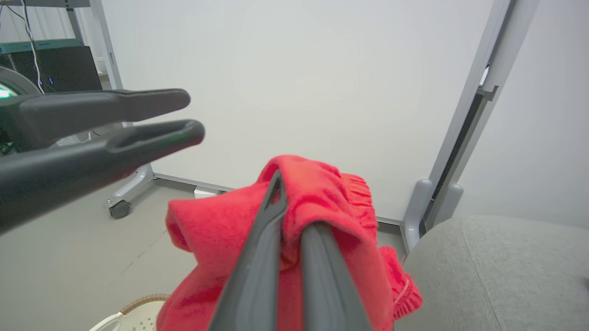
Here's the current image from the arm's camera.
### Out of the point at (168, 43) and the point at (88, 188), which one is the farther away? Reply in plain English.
Of the two, the point at (168, 43) and the point at (88, 188), the farther is the point at (168, 43).

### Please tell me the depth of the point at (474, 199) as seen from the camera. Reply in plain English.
The distance from the camera to the point at (474, 199) is 616 mm.

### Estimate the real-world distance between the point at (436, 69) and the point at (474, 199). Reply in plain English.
A string stretched from the point at (436, 69) to the point at (474, 199) would measure 386 mm.

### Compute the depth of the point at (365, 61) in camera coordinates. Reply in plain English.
The range from the camera to the point at (365, 61) is 518 mm.

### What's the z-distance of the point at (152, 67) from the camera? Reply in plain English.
Along the camera's viewing axis, the point at (152, 67) is 660 mm out.

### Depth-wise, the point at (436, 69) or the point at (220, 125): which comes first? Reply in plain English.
Out of the point at (436, 69) and the point at (220, 125), closest to the camera is the point at (436, 69).

